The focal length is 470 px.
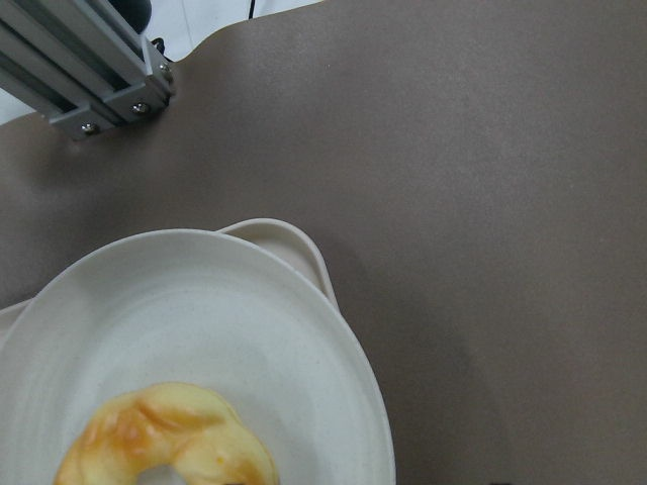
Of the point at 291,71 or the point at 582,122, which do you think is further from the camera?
the point at 291,71

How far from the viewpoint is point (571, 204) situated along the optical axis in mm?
214

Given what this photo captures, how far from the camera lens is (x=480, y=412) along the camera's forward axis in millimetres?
201

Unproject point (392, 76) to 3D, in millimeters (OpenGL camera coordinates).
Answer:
(36, 87, -247)

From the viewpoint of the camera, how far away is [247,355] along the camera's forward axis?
22.1 centimetres

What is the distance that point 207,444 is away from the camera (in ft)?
0.615

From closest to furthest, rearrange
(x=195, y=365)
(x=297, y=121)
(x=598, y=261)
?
(x=598, y=261)
(x=195, y=365)
(x=297, y=121)

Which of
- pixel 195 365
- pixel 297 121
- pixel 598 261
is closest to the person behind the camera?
pixel 598 261

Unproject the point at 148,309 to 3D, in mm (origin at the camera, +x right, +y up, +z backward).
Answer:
(-89, -35, -236)

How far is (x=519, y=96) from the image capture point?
0.231 m

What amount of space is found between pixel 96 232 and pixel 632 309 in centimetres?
26.8

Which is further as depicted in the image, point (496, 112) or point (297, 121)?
point (297, 121)

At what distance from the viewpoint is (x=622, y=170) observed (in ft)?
0.699

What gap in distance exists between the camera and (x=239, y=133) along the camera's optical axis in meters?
0.258

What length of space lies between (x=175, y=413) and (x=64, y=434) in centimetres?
7.5

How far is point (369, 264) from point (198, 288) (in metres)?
0.085

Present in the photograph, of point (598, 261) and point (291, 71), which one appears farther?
point (291, 71)

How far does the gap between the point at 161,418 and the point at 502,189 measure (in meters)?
0.184

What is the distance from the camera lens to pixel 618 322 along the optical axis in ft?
0.651

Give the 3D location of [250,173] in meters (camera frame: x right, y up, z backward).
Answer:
(-0.040, 0.036, -0.251)

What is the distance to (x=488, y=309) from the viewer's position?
21.0cm

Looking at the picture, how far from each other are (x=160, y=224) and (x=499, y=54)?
0.654ft

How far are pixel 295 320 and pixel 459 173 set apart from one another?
0.349 feet
